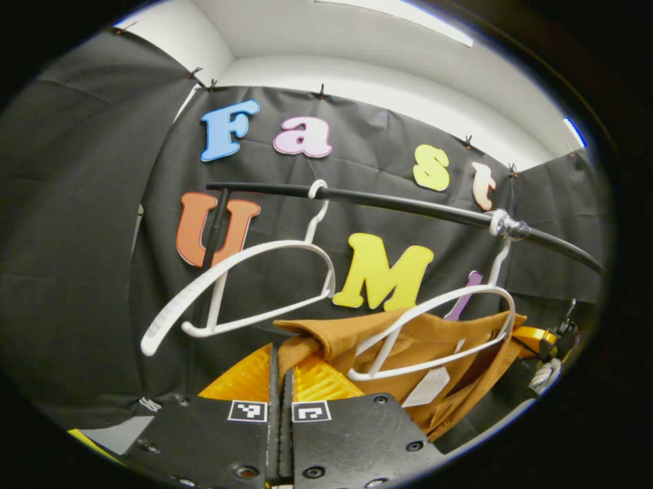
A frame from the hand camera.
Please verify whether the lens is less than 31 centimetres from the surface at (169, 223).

no

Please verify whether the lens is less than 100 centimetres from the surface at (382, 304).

yes

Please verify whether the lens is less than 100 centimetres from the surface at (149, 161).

yes

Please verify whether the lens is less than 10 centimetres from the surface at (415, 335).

no

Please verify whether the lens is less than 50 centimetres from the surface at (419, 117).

no

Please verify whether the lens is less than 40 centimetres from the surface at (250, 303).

no

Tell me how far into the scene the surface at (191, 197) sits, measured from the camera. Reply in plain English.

Maybe 65 centimetres.

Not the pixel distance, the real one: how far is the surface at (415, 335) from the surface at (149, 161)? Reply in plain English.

Around 92 centimetres, point to point.

